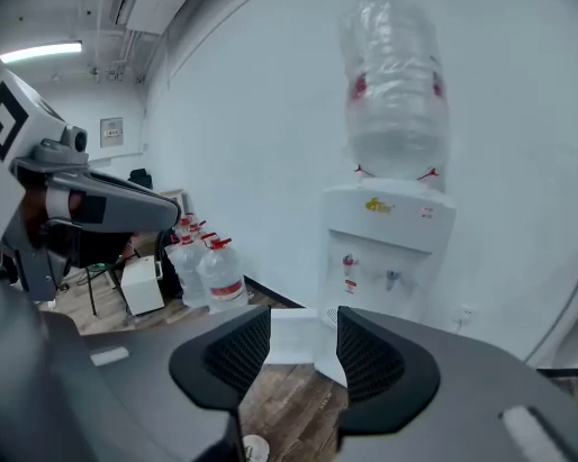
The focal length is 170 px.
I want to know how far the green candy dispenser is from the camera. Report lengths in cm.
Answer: can't see any green candy dispenser
Give the pixel coordinates of the dispenser.
Answer: (388, 242)
